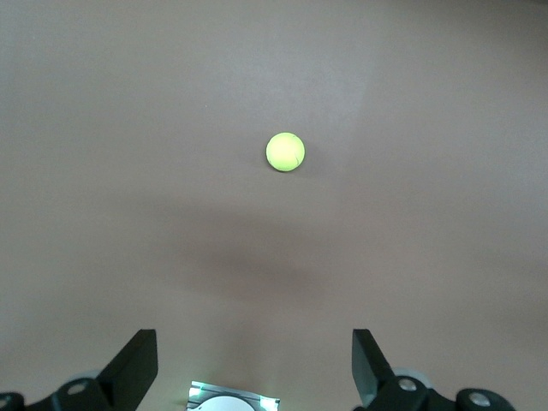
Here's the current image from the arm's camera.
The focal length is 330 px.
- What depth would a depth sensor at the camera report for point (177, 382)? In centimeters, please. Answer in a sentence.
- It's 70.8cm away.
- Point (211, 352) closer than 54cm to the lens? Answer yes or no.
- No
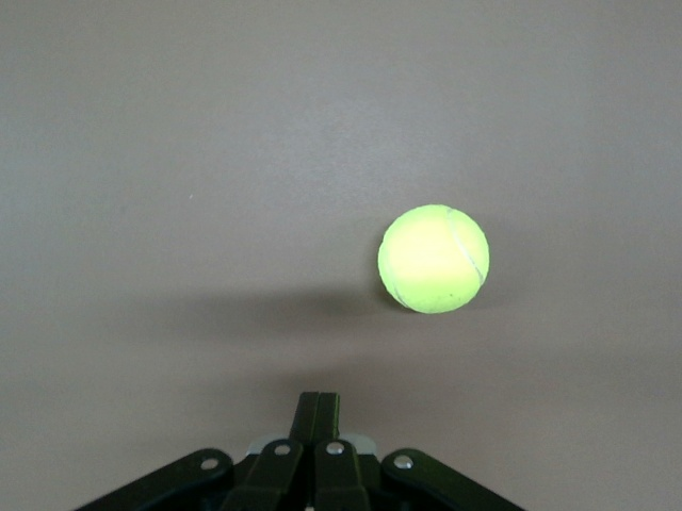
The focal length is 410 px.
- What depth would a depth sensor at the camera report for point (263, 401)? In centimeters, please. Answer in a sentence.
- It's 29.0cm away.
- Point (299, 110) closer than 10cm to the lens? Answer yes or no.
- No
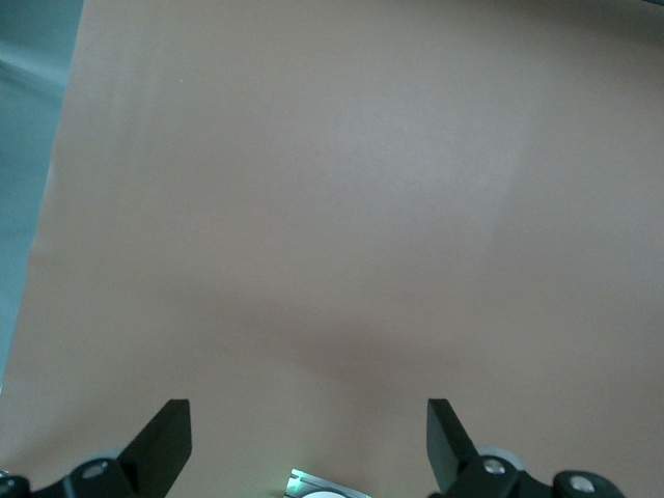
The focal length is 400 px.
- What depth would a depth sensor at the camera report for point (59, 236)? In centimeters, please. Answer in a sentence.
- It's 72.8cm away.
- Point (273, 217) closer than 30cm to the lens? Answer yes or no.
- No
